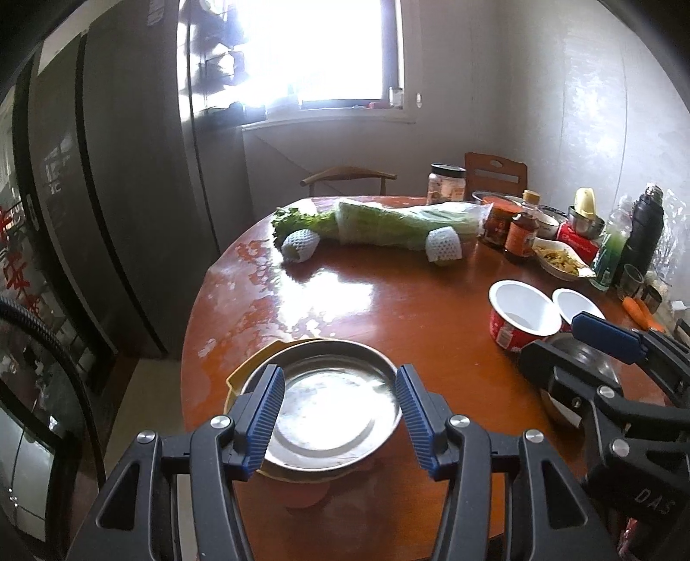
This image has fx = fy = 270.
### how about the spot at pixel (342, 119), is it farther than 2000 millimeters from the camera
No.

### Depth of the spot at (401, 220) from the viewer (mm)? No need to be exact. Number only.
439

### Depth estimate for the round wooden table at (388, 311), please. (Unit: mm) No need to be exact. Number only.
355

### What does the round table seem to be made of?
Polished reddish-brown wood

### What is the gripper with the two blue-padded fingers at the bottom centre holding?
It doesn't appear to be holding anything; its fingers are open in front of a round metal dish.

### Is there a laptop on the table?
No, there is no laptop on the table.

